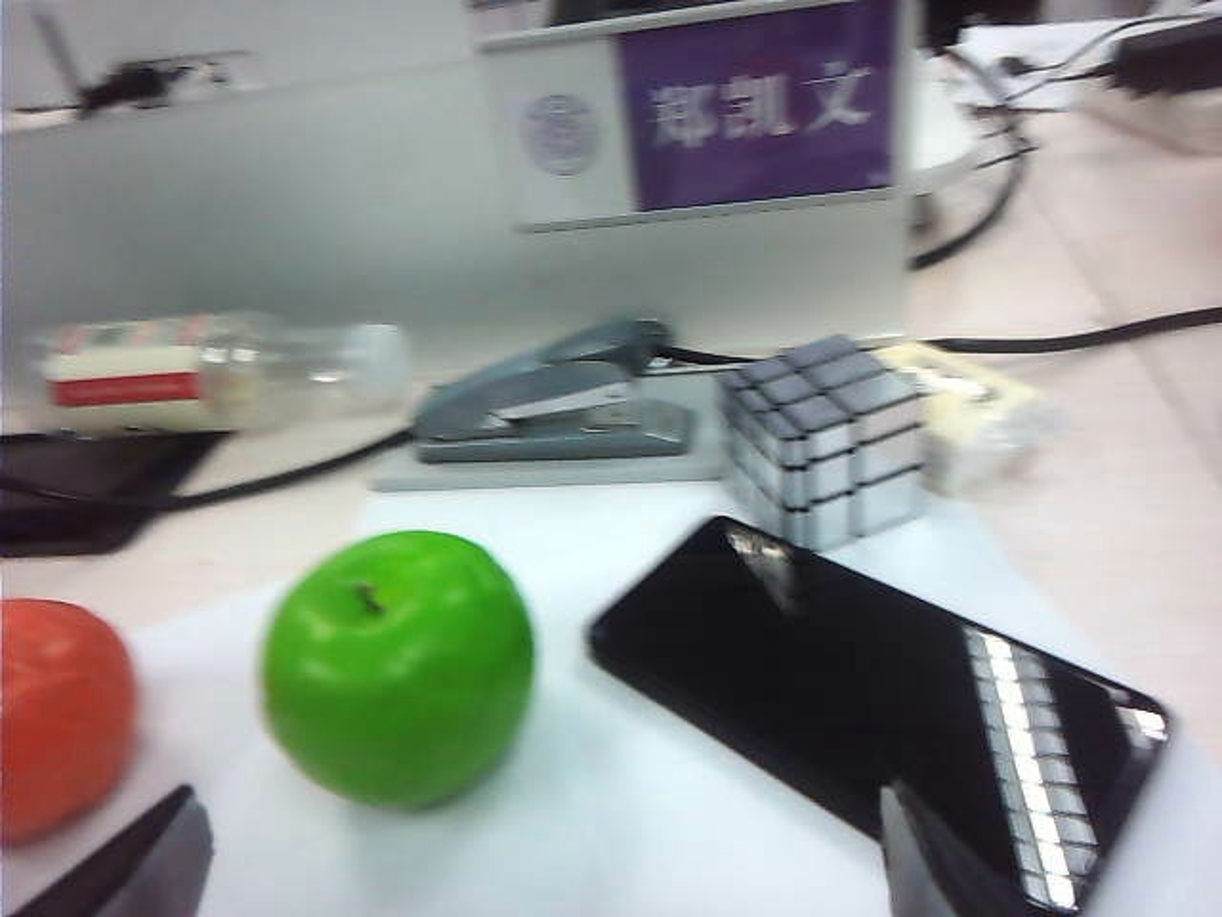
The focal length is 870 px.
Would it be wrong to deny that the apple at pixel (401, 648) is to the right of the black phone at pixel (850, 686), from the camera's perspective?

no

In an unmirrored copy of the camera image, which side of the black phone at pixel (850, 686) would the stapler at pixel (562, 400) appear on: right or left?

left

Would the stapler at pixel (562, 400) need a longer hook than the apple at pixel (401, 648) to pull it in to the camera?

yes

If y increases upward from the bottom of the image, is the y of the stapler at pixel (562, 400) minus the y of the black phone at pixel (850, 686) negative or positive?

positive

